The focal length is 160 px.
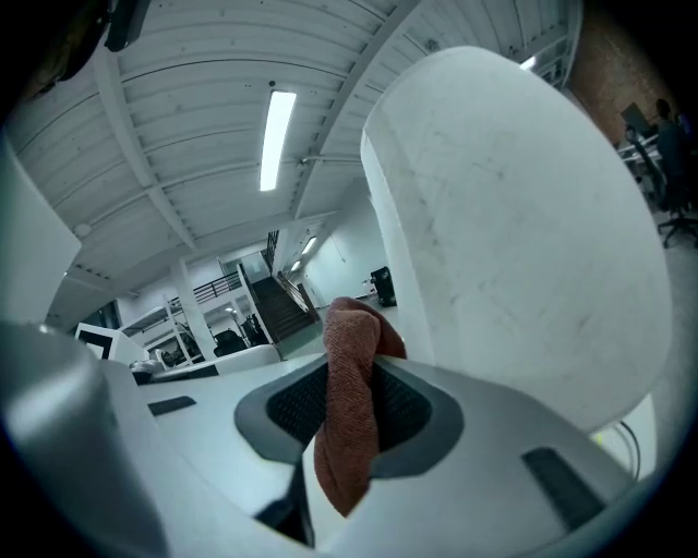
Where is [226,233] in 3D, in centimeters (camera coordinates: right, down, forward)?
(-228.9, -74.9, 257.3)

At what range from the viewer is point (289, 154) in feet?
6.11

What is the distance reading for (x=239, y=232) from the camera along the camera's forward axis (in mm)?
2700

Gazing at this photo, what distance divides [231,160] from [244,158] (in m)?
0.16

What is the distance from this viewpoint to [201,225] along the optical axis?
6.869ft

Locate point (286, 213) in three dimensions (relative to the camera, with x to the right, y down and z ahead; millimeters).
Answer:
(-1356, -1298, 3237)

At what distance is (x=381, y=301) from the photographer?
12.740 ft

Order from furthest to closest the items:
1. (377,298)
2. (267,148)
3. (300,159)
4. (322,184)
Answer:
(377,298) → (322,184) → (300,159) → (267,148)

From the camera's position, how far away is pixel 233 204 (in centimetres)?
217.6

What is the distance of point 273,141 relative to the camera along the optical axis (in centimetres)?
117.9

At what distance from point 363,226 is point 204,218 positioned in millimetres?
3040

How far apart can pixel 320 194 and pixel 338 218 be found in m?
1.02

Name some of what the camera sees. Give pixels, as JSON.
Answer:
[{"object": "shade", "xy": [513, 219]}, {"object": "cloth", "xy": [351, 404]}]

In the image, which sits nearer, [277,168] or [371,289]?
[277,168]

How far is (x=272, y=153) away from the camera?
1.31 meters

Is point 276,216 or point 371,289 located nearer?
point 276,216

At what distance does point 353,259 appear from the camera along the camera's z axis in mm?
4280

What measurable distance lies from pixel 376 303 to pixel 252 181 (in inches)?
135.51
